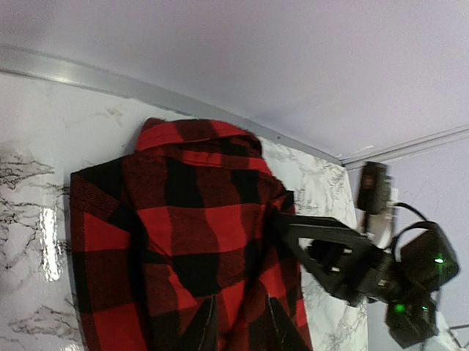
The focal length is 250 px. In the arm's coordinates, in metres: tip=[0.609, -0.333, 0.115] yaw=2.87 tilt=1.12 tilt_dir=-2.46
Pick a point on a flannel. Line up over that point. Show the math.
Flannel: at (178, 254)
Spot straight below the gripper: (148, 294)
Offset right in the image ~ 0.024 m
Offset up in the image ~ 0.030 m
Image right, in the arm's axes = (cos(yaw), sin(yaw)) = (cos(2.87), sin(2.87)) = (-0.963, 0.268)
Image up, in the arm's axes = (-sin(yaw), cos(yaw)) = (-0.268, -0.963)
Move = offset right * image right + offset up * image up = 0.024 * (-0.963, 0.268) + 0.030 * (-0.268, -0.963) = (-0.031, -0.022) m
Goal = tip + move = (0.609, -0.333) + (-0.031, -0.022) = (0.578, -0.355) m
Distance to move = sqrt((-0.031)**2 + (-0.022)**2) = 0.038 m
Already lined up (within 0.02 m)? 0.038 >= 0.02, so no
